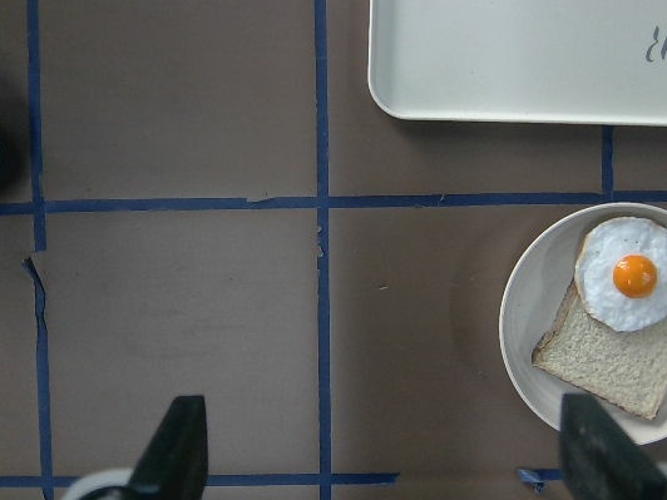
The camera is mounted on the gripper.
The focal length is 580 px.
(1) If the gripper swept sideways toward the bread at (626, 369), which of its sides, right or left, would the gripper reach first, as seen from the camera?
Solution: Left
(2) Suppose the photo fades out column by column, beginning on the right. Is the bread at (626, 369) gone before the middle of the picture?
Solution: Yes
